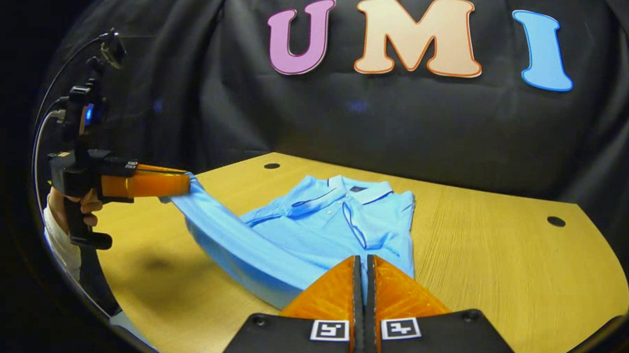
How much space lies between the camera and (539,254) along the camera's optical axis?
21.2 centimetres

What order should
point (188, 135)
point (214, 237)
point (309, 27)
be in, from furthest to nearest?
point (188, 135) > point (309, 27) > point (214, 237)

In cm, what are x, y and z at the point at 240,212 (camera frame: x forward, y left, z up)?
(46.8, 16.4, -8.9)

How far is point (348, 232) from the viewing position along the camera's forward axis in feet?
1.280

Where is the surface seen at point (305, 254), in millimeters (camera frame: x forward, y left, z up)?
(329, 18, -138)

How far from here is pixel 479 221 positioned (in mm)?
361

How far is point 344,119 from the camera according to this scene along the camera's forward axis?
669 mm

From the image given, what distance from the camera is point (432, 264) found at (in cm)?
27.9

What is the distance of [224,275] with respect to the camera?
287mm

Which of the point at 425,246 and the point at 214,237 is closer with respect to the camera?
the point at 214,237

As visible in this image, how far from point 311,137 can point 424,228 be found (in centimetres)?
52.2

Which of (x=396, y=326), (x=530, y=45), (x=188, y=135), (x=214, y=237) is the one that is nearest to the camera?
(x=396, y=326)

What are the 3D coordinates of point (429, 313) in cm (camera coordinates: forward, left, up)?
(6.8, -4.3, -6.8)

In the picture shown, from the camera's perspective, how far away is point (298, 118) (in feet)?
2.505

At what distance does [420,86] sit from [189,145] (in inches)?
38.89

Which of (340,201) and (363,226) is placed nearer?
(363,226)

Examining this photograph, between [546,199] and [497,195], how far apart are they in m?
0.196

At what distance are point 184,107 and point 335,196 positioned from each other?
2.742ft

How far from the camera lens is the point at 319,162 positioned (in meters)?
0.792

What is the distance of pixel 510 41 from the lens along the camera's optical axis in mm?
299

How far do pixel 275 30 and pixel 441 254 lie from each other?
93.6 cm

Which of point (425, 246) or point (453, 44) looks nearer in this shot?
point (425, 246)

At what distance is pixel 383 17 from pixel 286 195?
634mm
